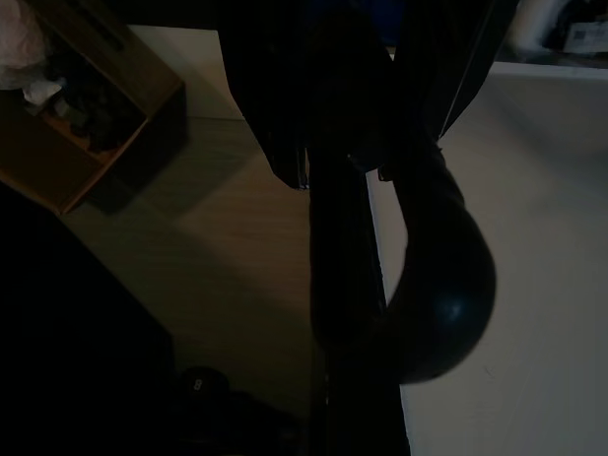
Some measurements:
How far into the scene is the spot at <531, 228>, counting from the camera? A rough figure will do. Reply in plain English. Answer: I'd estimate 29 centimetres.
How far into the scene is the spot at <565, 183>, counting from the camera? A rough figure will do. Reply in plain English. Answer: I'd estimate 35 centimetres.
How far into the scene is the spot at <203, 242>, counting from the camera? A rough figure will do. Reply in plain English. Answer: I'd estimate 87 centimetres.
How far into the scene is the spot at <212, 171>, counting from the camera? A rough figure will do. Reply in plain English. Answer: I'd estimate 79 centimetres.
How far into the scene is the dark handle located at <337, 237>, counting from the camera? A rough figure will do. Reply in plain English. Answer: I'd estimate 7 centimetres.
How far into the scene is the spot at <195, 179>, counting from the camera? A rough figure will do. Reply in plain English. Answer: I'd estimate 80 centimetres.
